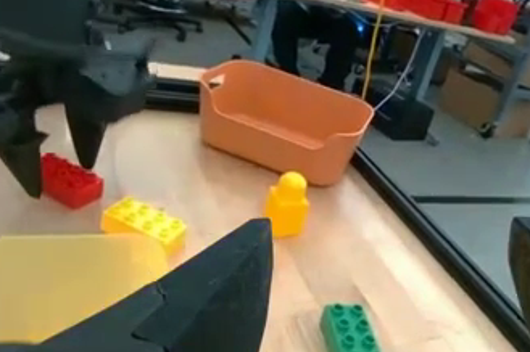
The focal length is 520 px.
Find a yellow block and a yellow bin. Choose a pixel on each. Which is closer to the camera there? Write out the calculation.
Yellow block: at (131, 216), depth ≈ 42.1 cm
Yellow bin: at (8, 288), depth ≈ 31.1 cm
Comparison: 31.1 < 42.1
Closer to the camera: yellow bin
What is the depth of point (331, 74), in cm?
333.1
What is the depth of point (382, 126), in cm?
321.4
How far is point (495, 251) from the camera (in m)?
2.284
